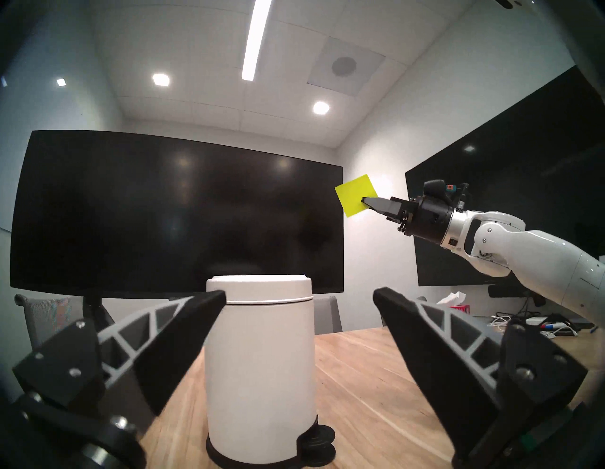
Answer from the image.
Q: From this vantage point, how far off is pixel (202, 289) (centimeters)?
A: 48.7 centimeters
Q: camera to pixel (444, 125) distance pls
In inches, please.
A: 64.6 inches
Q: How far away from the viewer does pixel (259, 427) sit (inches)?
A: 10.2 inches
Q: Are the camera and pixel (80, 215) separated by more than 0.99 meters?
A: no
